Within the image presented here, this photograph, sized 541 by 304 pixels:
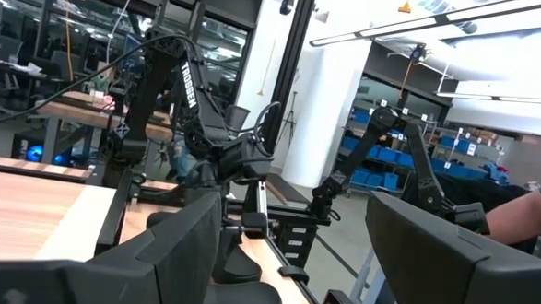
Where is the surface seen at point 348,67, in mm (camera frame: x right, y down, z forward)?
(1224, -1318, 4674)

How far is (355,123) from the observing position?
17.698ft

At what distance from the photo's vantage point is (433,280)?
0.07 meters

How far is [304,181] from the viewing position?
16.078 ft

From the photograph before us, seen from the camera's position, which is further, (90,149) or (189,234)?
(90,149)

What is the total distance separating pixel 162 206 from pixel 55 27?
4.52 m

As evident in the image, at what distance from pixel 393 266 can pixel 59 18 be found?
516.6 centimetres

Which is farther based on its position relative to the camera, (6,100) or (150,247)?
(6,100)

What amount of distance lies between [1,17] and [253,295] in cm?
508.2

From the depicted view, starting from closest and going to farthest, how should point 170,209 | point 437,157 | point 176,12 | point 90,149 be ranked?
point 170,209 → point 90,149 → point 176,12 → point 437,157

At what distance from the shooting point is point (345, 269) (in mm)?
2738

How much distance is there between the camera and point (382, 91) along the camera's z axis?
18.371 feet

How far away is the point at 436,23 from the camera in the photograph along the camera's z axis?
2.77 meters

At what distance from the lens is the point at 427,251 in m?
0.07

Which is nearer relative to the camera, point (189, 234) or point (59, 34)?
point (189, 234)

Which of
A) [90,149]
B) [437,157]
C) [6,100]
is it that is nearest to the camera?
[90,149]

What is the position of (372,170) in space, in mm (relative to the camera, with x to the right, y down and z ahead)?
(1947, 360, 5694)

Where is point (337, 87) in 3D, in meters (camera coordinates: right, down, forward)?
(1.052, -1.016, 4.684)

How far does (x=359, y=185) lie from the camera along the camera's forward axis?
5627mm

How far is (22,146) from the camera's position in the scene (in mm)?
2273

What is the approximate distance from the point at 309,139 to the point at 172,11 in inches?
119.62

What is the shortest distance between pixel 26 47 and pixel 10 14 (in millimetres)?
428

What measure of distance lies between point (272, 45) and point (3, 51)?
3672 millimetres
